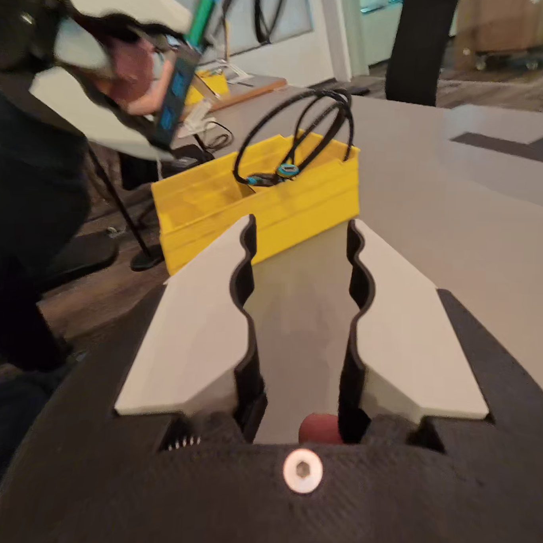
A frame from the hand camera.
Say which is more distant from the camera: the spot at x=201, y=113 or the spot at x=311, y=311.
=> the spot at x=201, y=113
Say which is more distant from the camera: the spot at x=416, y=161 or the spot at x=332, y=405.
=> the spot at x=416, y=161
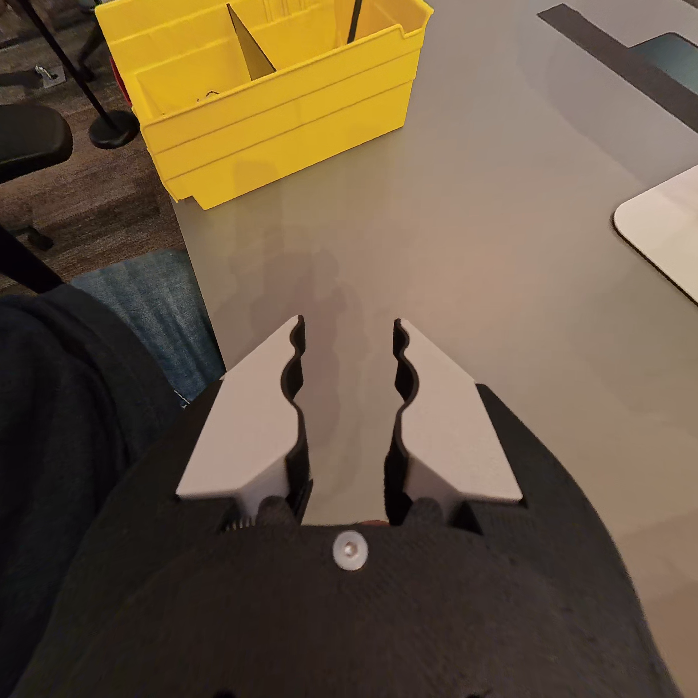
Say which is more distant from the camera: the spot at x=577, y=195 or the spot at x=236, y=485.
=> the spot at x=577, y=195
Say which is more distant from the camera: the spot at x=573, y=390 or the spot at x=566, y=13.
=> the spot at x=566, y=13
